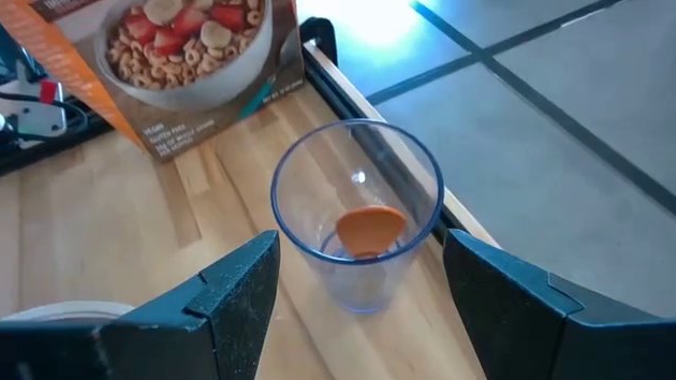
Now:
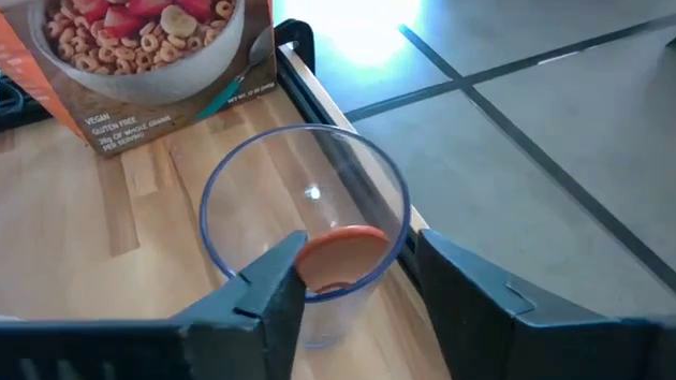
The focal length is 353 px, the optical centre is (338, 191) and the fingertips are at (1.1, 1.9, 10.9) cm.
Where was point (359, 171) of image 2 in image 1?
[393, 158]
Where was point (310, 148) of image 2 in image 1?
[346, 141]
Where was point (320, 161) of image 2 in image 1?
[355, 152]
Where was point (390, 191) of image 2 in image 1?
[423, 175]
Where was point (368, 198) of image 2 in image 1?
[406, 180]
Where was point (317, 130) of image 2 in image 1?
[351, 125]
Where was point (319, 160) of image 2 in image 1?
[354, 151]
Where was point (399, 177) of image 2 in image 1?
[433, 161]
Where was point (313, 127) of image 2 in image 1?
[348, 122]
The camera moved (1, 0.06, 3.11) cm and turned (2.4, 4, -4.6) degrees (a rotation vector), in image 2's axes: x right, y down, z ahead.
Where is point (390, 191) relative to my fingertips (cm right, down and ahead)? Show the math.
Match in image 1: (423, 175)
Lens distortion: small
Without the rotation = (423, 175) rotated by (-2.4, -4, 4.6) degrees = (398, 196)
Disparity in x = 398 - 390 = 8 px, too small to triangulate
Depth by eye ~ 15.6 cm
Right of the camera = (x - centre x) * depth / focal length = (390 - 338) * 15.6 / 353 = 2.3 cm
Down from the camera = (y - centre y) * depth / focal length = (191 - 191) * 15.6 / 353 = 0.0 cm
From the fingertips = (right, down, depth) - fingertips = (2.3, 0.0, 15.6) - (1.1, 1.9, 10.9) = (1.2, -1.9, 4.7) cm
If I closed now, would that point be between the fingertips? no
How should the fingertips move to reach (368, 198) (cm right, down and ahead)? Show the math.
Match in image 1: (406, 180)
Lens distortion: small
Without the rotation = (406, 180) rotated by (-2.4, -4, 4.6) degrees = (381, 199)
Disparity in x = 381 - 368 = 13 px
Pixels from centre = 381 - 338 = 43 px
Depth = (focal length * move right - pixels from centre * move ahead) / disparity = (353 * 1 - 43 * 3.11) / 13 = (353 - 133.73) / 13 = 219.27 / 13 = 16.9 cm
Right of the camera = (x - centre x) * depth / focal length = (368 - 338) * 16.9 / 353 = 1.4 cm
Down from the camera = (y - centre y) * depth / focal length = (198 - 191) * 16.9 / 353 = 0.3 cm
From the fingertips = (right, down, depth) - fingertips = (1.4, 0.3, 16.9) - (1.1, 1.9, 10.9) = (0.3, -1.6, 6.0) cm
If I closed now, would that point be between the fingertips? no
